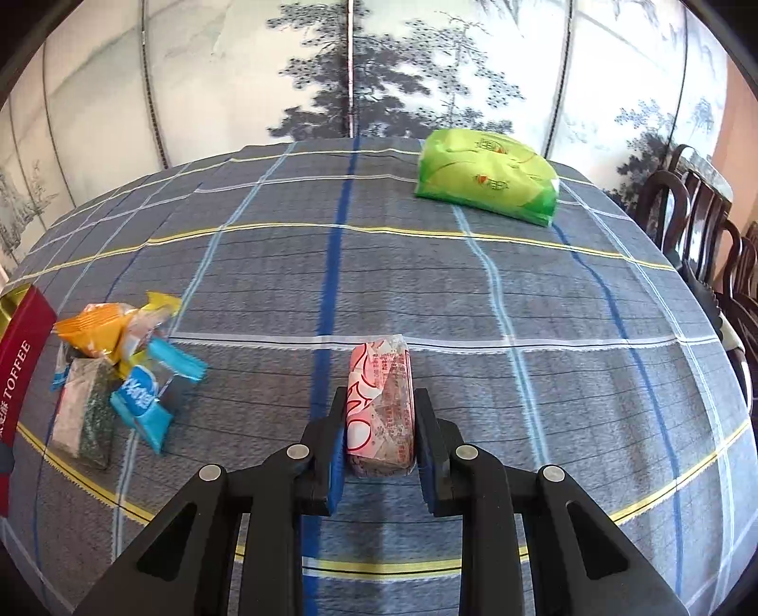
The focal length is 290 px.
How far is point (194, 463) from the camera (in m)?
0.104
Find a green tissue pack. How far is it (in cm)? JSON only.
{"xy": [482, 169], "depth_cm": 22.1}
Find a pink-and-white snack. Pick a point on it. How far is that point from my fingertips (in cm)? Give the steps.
Where the fingertips would meet: at (382, 401), depth ~ 12.9 cm
Pink-and-white snack: at (380, 385), depth ~ 10.3 cm
Ahead = object depth - fingertip depth = 10.3 - 12.9 = -2.6 cm
Right of the fingertips ~ -0.1 cm
Down from the fingertips ~ -1.3 cm
Total distance = sqrt(ahead**2 + right**2 + down**2) = sqrt((-2.6)**2 + (-0.1)**2 + (-1.3)**2) = 2.9 cm
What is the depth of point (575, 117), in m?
0.479
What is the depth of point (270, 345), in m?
0.149
